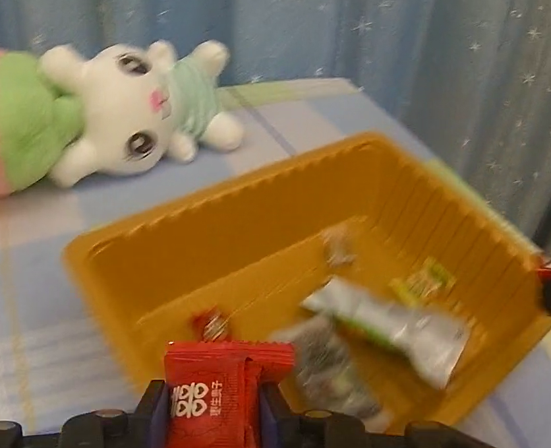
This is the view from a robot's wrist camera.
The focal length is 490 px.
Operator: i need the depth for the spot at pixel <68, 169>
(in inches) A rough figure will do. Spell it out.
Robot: sixteen inches
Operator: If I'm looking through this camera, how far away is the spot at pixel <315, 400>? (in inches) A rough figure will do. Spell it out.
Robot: eleven inches
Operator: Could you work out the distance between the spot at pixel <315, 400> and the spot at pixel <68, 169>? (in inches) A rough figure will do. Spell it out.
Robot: twelve inches
